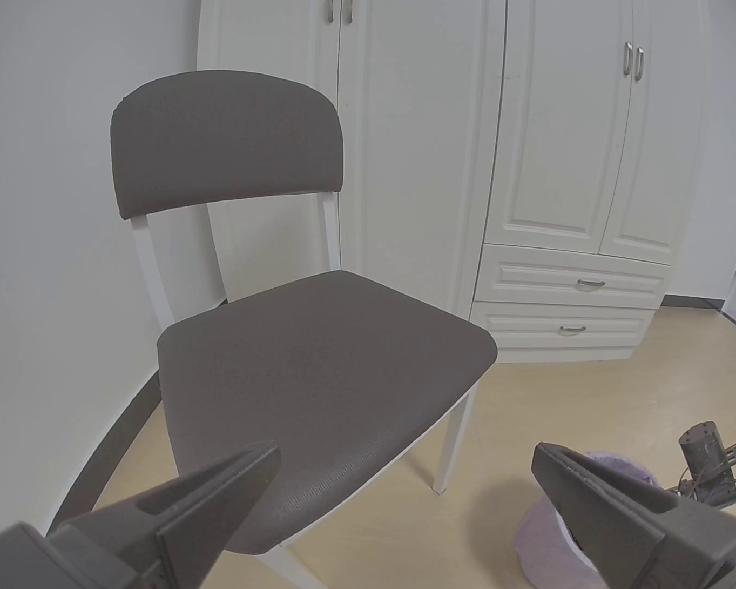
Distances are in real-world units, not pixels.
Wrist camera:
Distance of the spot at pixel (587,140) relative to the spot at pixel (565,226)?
25.6 cm

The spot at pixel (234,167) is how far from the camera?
39.3 cm

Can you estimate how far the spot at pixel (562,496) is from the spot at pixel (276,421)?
23.6 cm

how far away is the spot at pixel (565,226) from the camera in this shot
68.1 cm

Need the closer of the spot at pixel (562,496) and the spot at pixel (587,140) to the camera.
the spot at pixel (562,496)

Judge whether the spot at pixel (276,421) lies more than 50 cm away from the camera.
no

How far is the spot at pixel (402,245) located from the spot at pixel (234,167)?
48.0 cm

